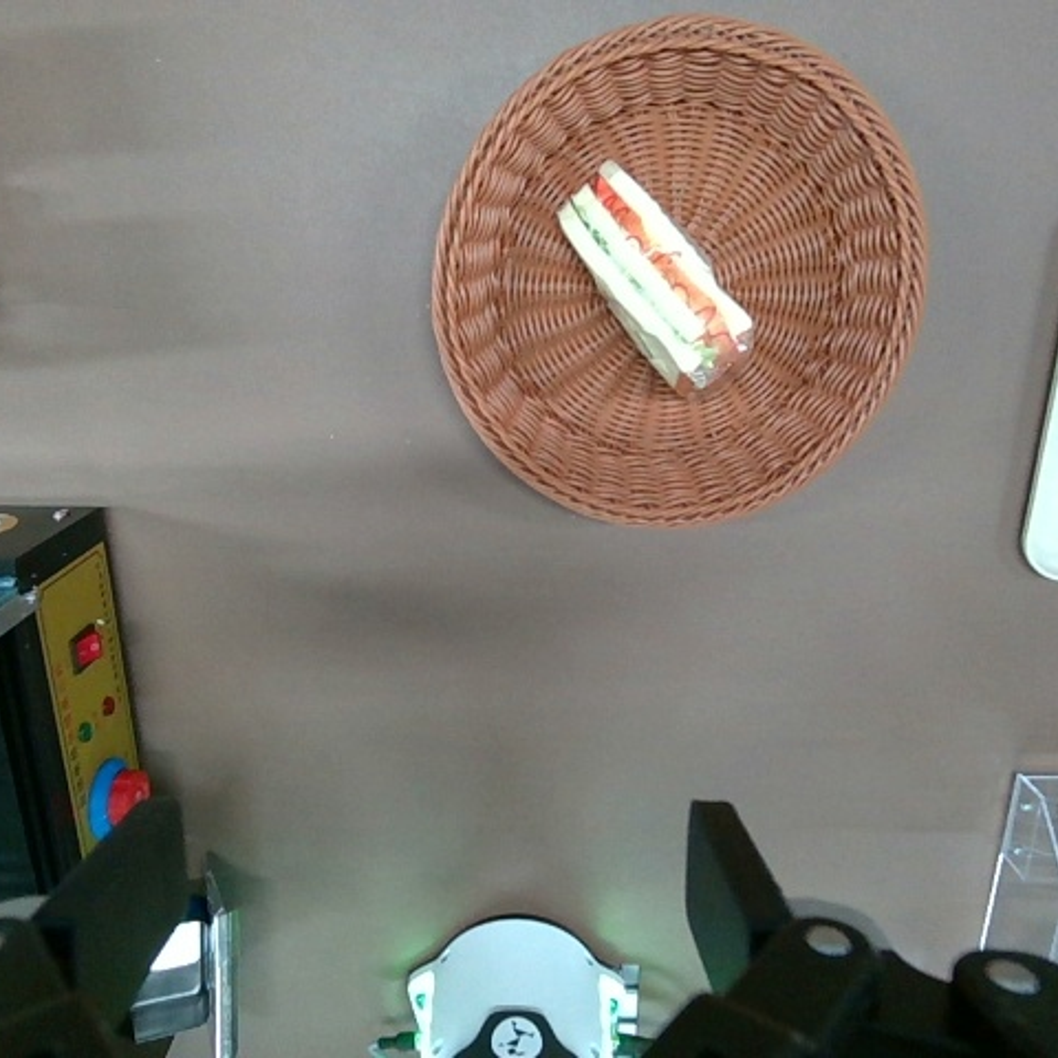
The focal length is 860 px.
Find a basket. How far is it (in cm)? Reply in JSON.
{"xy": [545, 397], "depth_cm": 57.4}
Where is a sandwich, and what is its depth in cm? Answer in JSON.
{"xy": [655, 276], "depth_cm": 46.2}
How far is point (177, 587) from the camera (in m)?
0.64
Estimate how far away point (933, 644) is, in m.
0.64
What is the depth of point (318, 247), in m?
0.56
